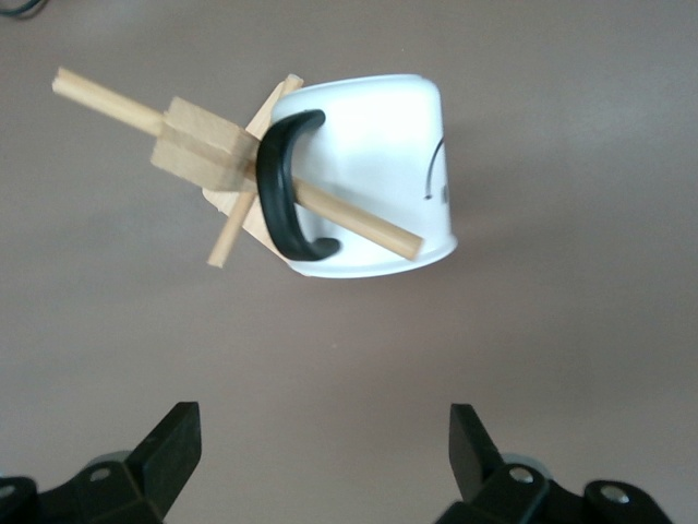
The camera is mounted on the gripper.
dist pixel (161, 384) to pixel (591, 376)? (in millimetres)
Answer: approx. 534 millimetres
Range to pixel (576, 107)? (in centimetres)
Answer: approx. 47.1 centimetres
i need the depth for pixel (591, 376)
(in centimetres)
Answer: approx. 52.3 centimetres
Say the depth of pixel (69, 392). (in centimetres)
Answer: approx. 52.0 centimetres
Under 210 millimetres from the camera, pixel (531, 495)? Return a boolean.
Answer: true
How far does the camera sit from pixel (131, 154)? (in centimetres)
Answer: approx. 47.5 centimetres
